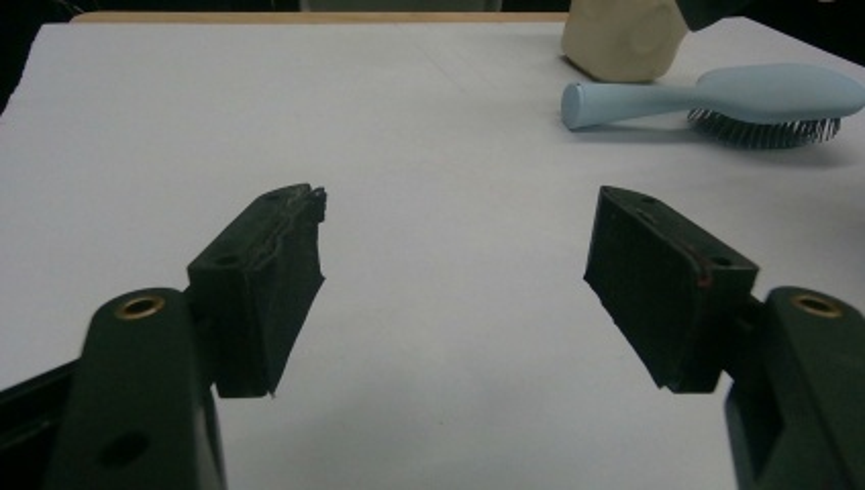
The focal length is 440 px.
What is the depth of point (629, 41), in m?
0.35
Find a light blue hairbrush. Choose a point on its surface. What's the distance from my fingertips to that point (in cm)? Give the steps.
Where the fingertips would meet: at (452, 226), depth ≈ 10.8 cm
Light blue hairbrush: at (764, 107), depth ≈ 30.2 cm
Ahead = object depth - fingertip depth = 30.2 - 10.8 = 19.4 cm
Right of the fingertips ≈ 22.3 cm
Down from the fingertips ≈ -9.0 cm
Total distance = √(ahead² + right² + down²) = √(19.4² + 22.3² + (-9.0)²) = 30.9 cm
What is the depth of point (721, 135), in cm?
33.5
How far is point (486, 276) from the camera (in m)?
0.20
